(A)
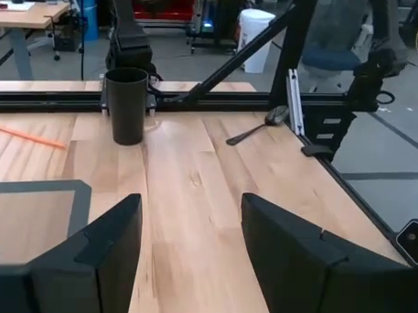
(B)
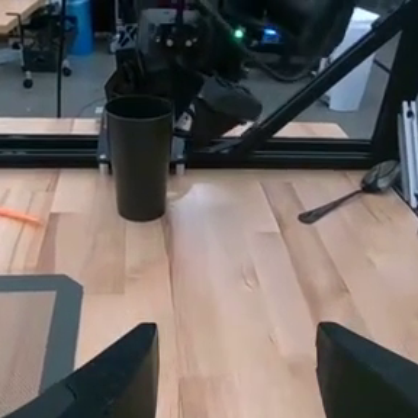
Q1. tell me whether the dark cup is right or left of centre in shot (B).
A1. left

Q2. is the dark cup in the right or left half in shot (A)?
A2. left

